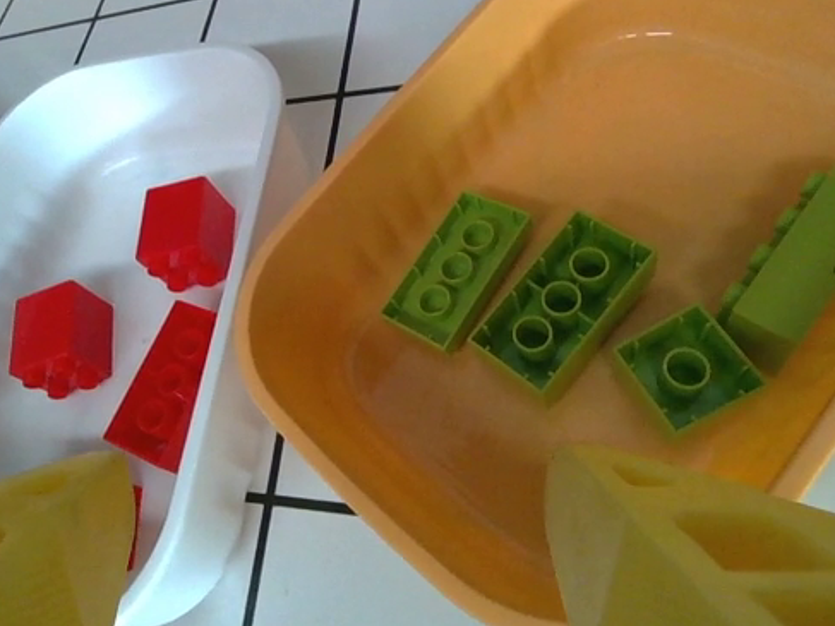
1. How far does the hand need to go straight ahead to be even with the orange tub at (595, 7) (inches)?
9.2
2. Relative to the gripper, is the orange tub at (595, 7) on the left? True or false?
false
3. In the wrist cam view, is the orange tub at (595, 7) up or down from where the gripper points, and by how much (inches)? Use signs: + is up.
1.2
